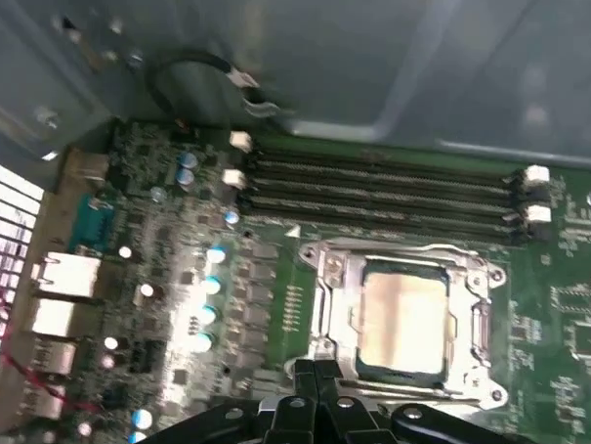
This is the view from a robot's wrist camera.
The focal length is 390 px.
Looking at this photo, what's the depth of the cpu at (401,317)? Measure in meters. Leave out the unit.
0.181
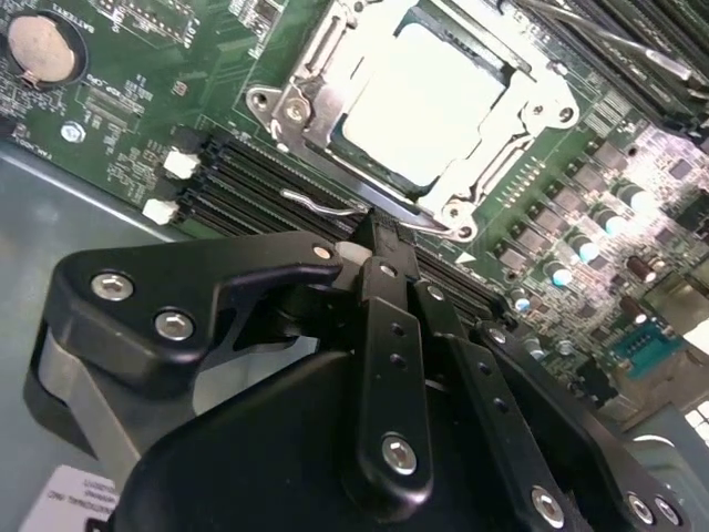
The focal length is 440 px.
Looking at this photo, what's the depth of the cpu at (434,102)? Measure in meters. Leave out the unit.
0.149
